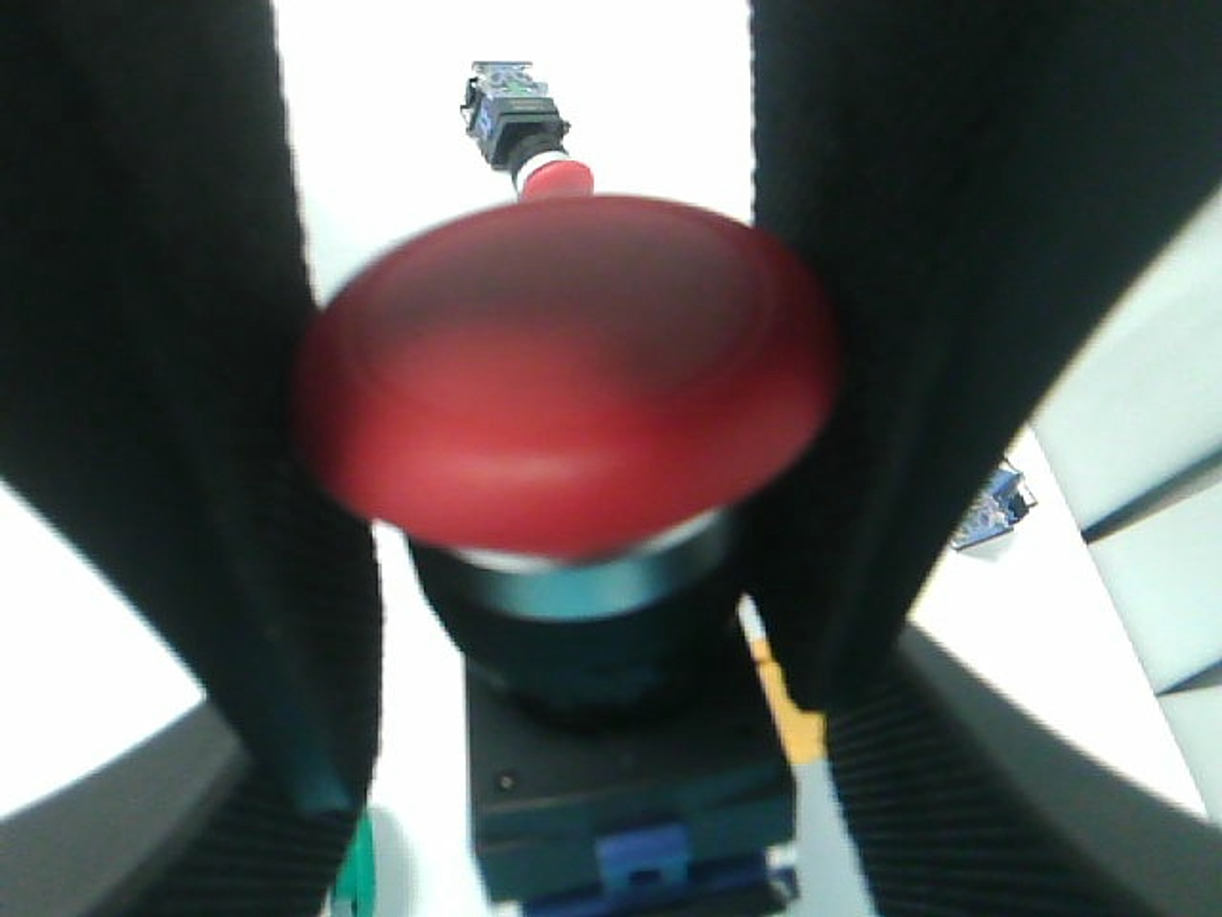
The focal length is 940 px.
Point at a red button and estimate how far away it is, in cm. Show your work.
Pixel: (562, 377)
Edge pixels: (297, 423), (833, 334)
Apparent size = √((833 − 297)² + (423 − 334)²) = 543 px
True size ≈ 3.5 cm
Distance = focal length × true size ÷ apparent size = 940 × 3.5 ÷ 543 = 6.1 cm
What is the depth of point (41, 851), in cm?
6.3
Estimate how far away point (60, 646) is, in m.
0.293
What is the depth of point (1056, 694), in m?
0.428
